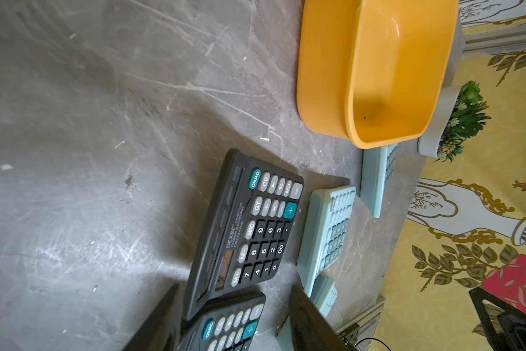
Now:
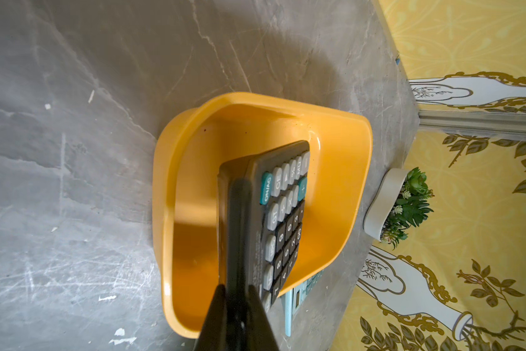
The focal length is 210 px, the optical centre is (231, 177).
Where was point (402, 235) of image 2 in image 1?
[458, 148]
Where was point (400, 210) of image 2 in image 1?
[456, 122]
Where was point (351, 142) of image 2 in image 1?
[436, 18]
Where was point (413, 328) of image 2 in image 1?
[469, 244]
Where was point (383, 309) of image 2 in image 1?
[436, 233]
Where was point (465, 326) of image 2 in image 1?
[524, 231]
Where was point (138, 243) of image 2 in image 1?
[284, 94]
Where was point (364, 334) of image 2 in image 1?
[417, 260]
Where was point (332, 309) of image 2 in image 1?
[390, 230]
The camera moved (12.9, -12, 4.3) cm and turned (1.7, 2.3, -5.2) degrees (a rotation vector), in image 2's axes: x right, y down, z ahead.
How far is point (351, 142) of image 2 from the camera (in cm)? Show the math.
In image 1: (436, 18)
Lens distortion: small, but non-square pixels can throw off triangulation
Estimated depth: about 24.1 cm
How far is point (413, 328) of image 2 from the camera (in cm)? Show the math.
In image 1: (469, 244)
Lens distortion: small, but non-square pixels can throw off triangulation
Estimated depth: about 53.3 cm
